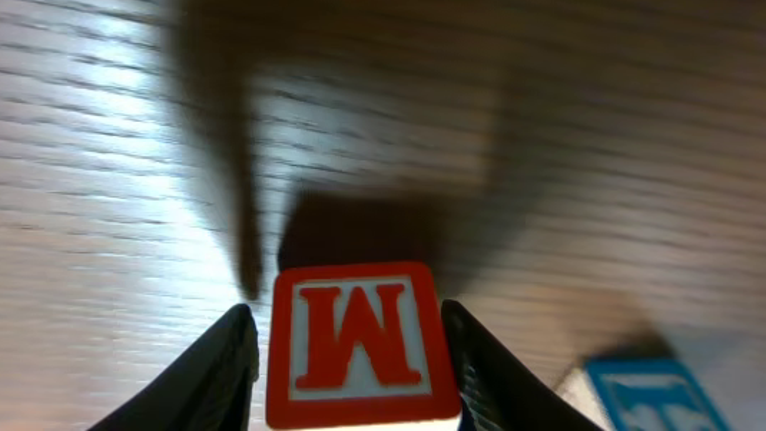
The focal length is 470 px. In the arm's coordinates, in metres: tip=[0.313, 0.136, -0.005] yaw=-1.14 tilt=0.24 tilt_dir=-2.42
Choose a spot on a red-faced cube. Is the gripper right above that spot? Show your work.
Red-faced cube: at (360, 358)
Where the gripper would land: (334, 307)
Gap right in the image ≈ 0.003 m
Gap up in the image ≈ 0.016 m, ignoring height (the point only appears below the landing spot because of the viewpoint)
Image right, in the arm's axes = (cos(yaw), sin(yaw)) = (cos(-1.14), sin(-1.14)) = (0.418, -0.909)
Image up, in the arm's axes = (-sin(yaw), cos(yaw)) = (0.909, 0.418)
Move = gap right × image right + gap up × image up = 0.003 × (0.418, -0.909) + 0.016 × (0.909, 0.418) = (0.016, 0.004) m
Target = tip + move = (0.313, 0.136) + (0.016, 0.004) = (0.329, 0.140) m
Distance to move = √(0.016² + 0.004²) = 0.016 m
Lined up (within 0.02 m)? 0.016 < 0.02, so yes
